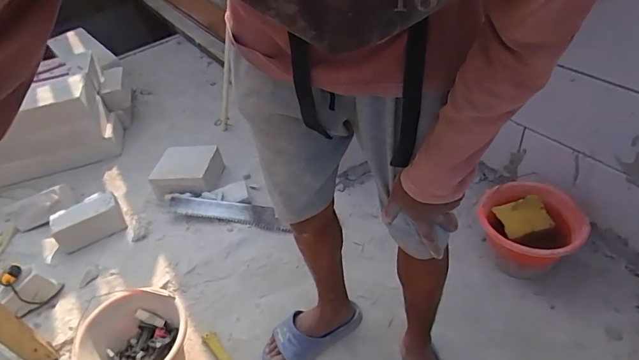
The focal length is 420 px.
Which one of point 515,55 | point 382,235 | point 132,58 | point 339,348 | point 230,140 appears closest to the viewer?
point 515,55

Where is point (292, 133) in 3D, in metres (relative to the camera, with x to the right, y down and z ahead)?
(-0.041, -0.070, 0.628)

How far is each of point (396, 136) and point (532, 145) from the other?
0.719m

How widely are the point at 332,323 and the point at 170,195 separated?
0.720 metres

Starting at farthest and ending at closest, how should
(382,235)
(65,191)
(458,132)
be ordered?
1. (65,191)
2. (382,235)
3. (458,132)

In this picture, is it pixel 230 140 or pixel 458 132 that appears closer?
pixel 458 132

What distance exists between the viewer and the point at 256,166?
151.4cm

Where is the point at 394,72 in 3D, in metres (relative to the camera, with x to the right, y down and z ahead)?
(0.091, -0.131, 0.508)

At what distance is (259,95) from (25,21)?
32.2 centimetres

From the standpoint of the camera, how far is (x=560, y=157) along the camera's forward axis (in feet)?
3.508

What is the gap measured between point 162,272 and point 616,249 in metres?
1.211

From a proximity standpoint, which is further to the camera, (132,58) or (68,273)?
(132,58)

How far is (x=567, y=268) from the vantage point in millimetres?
1043

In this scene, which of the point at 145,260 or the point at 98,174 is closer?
the point at 145,260

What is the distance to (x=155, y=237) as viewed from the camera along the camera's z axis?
1.300 metres

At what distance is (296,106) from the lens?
56.4cm

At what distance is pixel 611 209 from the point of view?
1.033 meters

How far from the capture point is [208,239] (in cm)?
126.8

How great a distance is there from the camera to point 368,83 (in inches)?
20.32

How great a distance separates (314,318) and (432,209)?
1.659 ft

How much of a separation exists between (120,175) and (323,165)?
45.71 inches

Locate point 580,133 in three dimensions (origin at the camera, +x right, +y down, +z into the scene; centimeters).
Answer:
(61.7, -10.9, 98.9)

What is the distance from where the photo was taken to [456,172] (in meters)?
0.531
